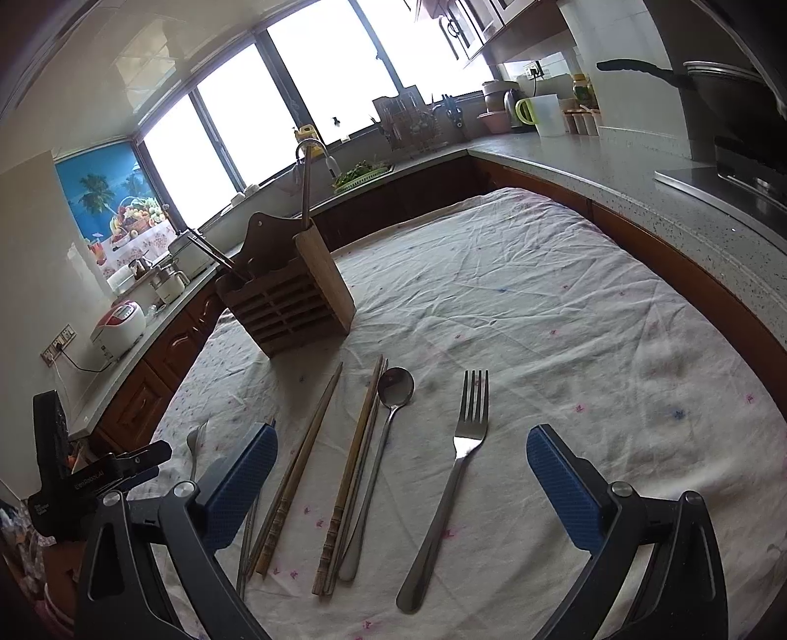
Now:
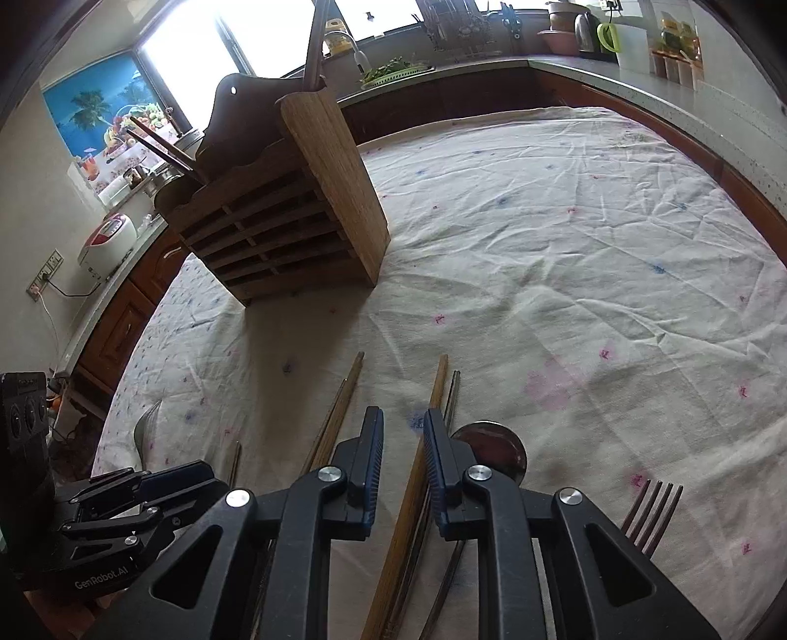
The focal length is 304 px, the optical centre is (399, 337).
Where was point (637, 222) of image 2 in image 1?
[497, 269]
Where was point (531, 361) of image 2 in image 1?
[421, 348]
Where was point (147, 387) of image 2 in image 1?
[193, 416]
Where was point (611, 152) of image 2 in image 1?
[499, 225]
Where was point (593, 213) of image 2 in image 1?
[470, 272]
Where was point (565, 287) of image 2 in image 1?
[443, 313]
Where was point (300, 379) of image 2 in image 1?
[310, 381]
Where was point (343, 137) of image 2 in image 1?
[324, 253]
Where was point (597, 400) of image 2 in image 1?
[452, 355]
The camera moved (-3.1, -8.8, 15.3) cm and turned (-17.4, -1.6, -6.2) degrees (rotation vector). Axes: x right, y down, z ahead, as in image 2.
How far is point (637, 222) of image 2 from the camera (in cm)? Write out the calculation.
Match in image 1: (497, 269)
Lens distortion: too large to triangulate
Estimated depth ≈ 16.0 cm
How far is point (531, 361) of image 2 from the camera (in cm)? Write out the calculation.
Match in image 1: (421, 348)
Lens distortion: too large to triangulate
Estimated depth ≈ 13.7 cm
